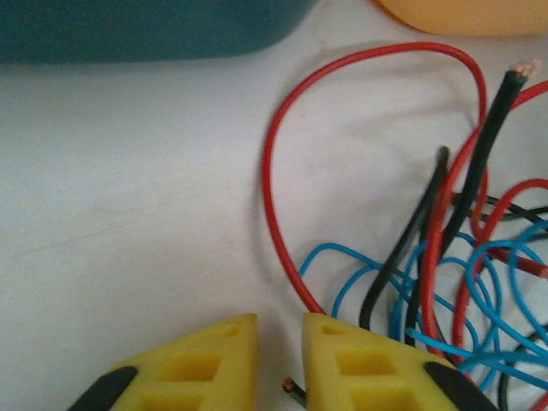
How far is the surface at (440,110) to the surface at (43,202) (centimetres)? Leave out the unit.

14.9

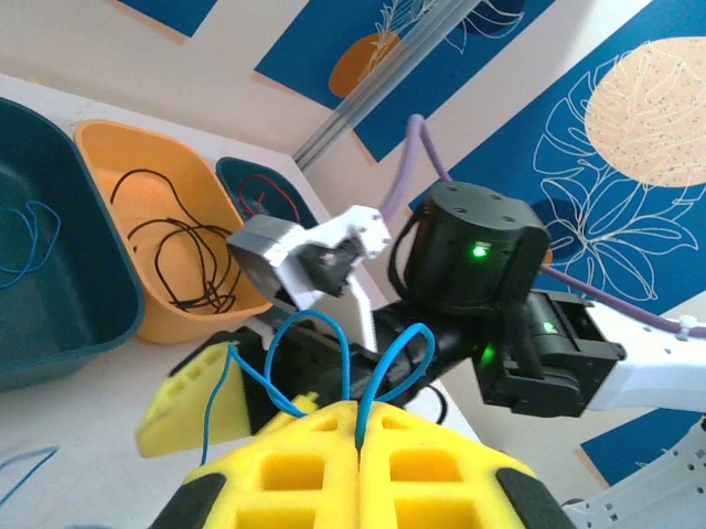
How far is the surface at (394,32) to the surface at (501,279) (centimetres)? Leave out the unit.

71.1

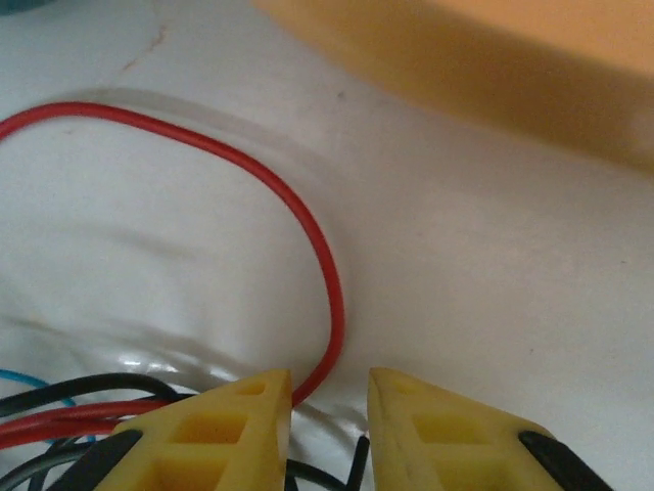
How far is the surface at (442,369) to the surface at (456,276) (centimetres)? Leave out the unit.

2.4

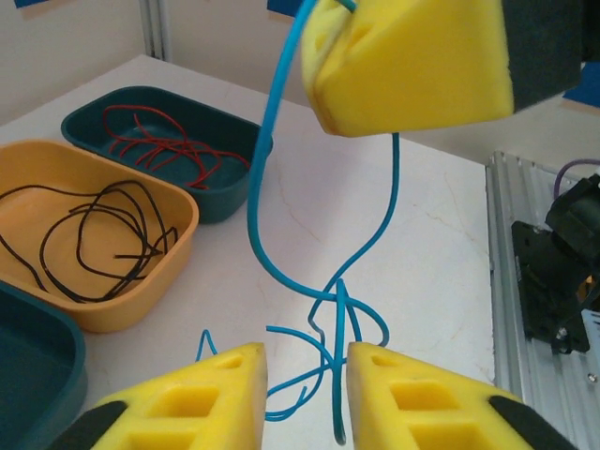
How far is the surface at (451,92) to the surface at (182,279) (centimetres)? Leave out the unit.

36.5

